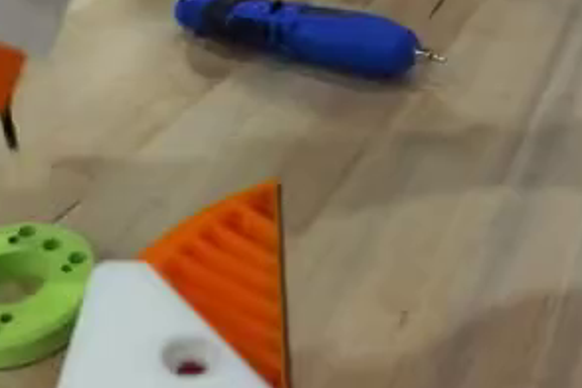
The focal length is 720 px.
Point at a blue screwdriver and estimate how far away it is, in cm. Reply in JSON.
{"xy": [349, 40], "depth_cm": 54.8}
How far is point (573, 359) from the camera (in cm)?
35.7
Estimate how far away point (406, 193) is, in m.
0.46
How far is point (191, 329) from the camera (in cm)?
15.5
